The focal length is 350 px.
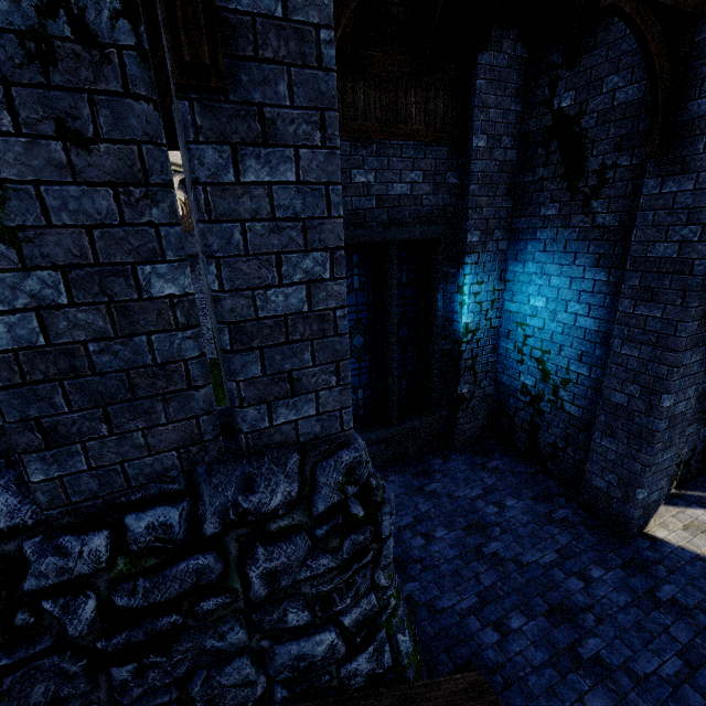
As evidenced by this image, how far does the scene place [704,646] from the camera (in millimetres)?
4000

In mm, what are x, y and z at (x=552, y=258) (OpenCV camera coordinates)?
(3395, -1608, 6020)

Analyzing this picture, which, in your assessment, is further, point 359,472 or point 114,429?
point 359,472

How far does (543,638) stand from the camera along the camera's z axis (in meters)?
4.15

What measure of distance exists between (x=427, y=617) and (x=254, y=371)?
13.7 ft

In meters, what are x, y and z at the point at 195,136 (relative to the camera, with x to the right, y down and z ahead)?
(-0.78, -1.08, 1.76)

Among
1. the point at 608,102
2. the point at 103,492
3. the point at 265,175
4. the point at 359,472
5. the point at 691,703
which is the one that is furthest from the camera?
the point at 608,102

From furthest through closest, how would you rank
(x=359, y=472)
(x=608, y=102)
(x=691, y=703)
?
(x=608, y=102) > (x=691, y=703) > (x=359, y=472)

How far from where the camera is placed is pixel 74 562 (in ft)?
6.36

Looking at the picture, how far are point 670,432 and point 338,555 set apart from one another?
510 cm

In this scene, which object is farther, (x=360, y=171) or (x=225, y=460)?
(x=360, y=171)

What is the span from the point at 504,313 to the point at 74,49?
7.11 m

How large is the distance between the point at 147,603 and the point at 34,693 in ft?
2.26

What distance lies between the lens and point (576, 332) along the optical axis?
230 inches

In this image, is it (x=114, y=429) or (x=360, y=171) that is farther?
(x=360, y=171)

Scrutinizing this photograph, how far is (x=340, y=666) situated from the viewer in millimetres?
2688

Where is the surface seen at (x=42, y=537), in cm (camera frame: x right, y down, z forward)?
(-171, 102, 194)

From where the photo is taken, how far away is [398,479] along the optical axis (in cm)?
688

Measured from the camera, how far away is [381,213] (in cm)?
573

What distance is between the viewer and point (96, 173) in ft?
5.38

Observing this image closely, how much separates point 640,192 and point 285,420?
5.53 m

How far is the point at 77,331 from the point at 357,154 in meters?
4.79

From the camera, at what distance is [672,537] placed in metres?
5.38
